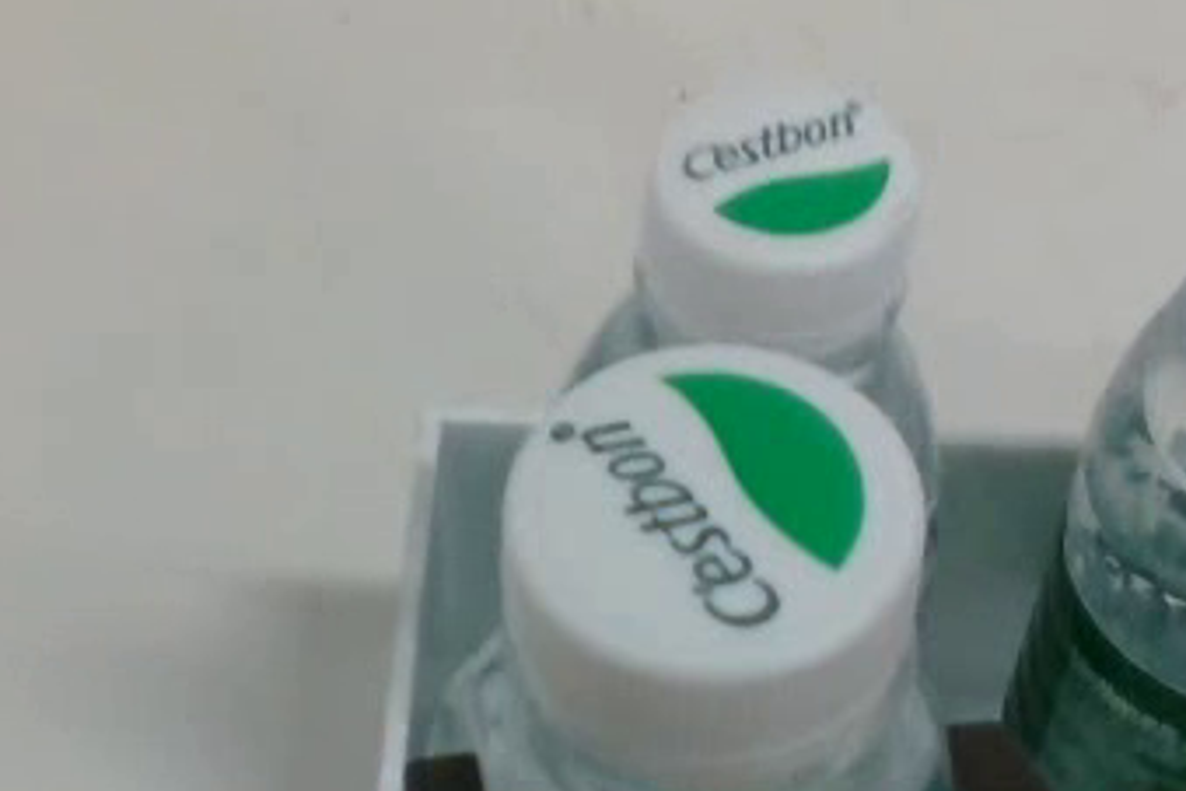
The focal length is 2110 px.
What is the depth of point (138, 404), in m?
0.478
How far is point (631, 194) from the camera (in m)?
0.505
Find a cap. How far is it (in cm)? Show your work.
Pixel: (785, 183)
Endpoints: (648, 201), (909, 225)
Size in pixels = √((909 - 648)² + (225 - 201)²) = 262 px
Physical size ≈ 3.0 cm
Distance = focal length · physical size / size in pixels = 2110 · 3.0 / 262 = 24.2 cm
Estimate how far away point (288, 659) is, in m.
0.438
